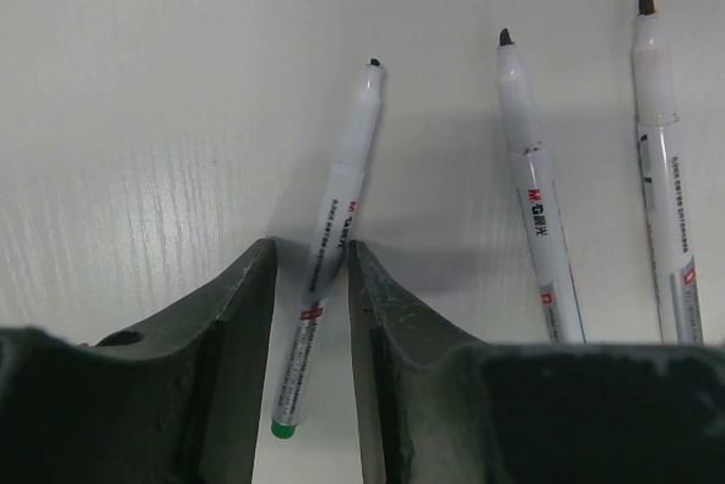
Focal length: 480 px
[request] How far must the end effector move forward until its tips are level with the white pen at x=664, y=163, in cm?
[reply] 1.1
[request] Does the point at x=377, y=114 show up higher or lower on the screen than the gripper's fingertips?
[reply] higher
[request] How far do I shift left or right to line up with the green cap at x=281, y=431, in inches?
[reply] left by 0.7
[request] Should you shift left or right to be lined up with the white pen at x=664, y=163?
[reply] right
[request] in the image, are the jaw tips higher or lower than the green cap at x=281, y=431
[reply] higher
